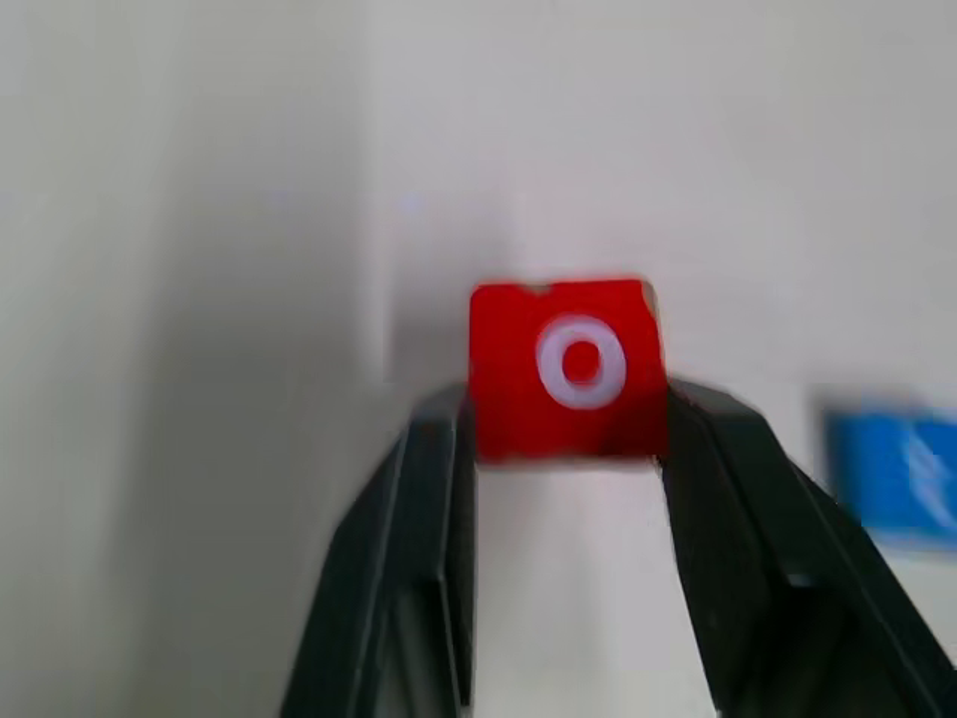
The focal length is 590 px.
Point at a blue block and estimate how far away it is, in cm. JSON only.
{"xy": [891, 459], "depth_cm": 13.7}
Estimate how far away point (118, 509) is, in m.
0.147
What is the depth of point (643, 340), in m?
0.099
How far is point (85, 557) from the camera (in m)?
0.143
